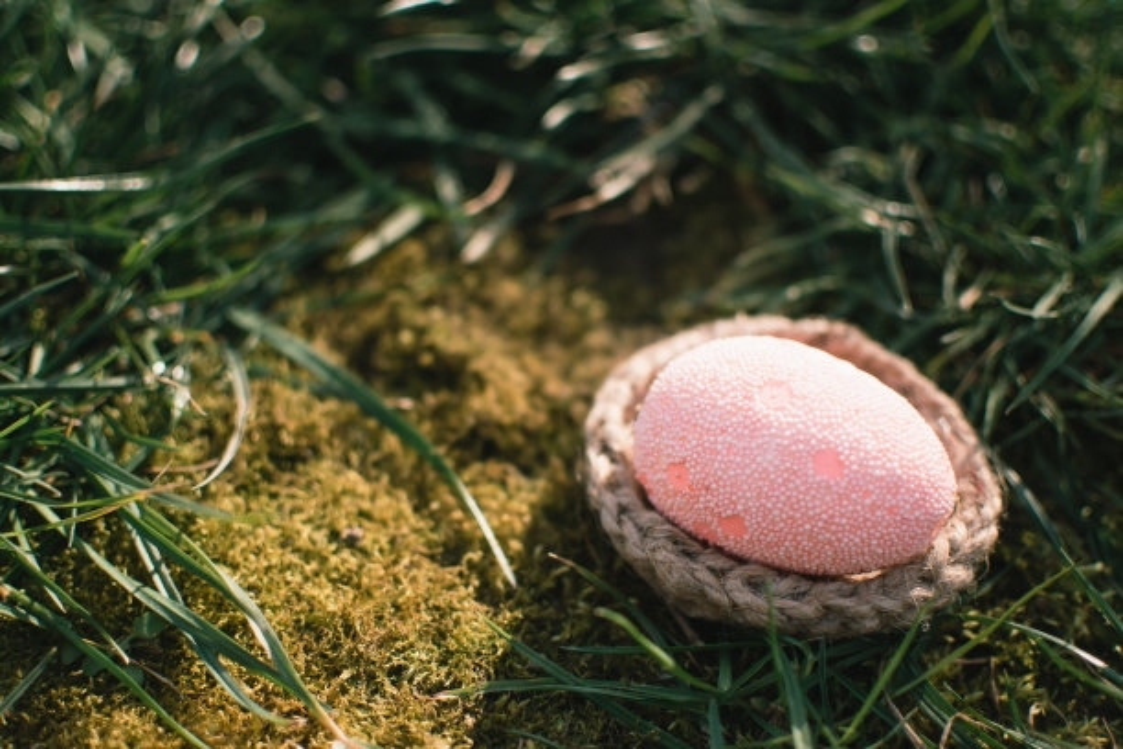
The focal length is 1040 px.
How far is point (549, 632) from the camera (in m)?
0.201
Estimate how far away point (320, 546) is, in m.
0.207
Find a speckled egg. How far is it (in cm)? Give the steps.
Pixel: (791, 458)
Endpoints: (641, 406), (949, 513)
Span in the image = √((949 − 641)² + (513 − 406)²) = 326 px
Real span ≈ 5.8 cm
Depth = focal length × real span / span in the image = 1040 × 5.8 / 326 = 18.5 cm
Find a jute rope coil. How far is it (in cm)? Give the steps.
Pixel: (762, 584)
Endpoints: (586, 467), (993, 544)
Span in the image = √((993 − 586)² + (544 − 467)²) = 414 px
Real span ≈ 7.6 cm
Depth = focal length × real span / span in the image = 1040 × 7.6 / 414 = 19.1 cm
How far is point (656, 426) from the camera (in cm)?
19.3
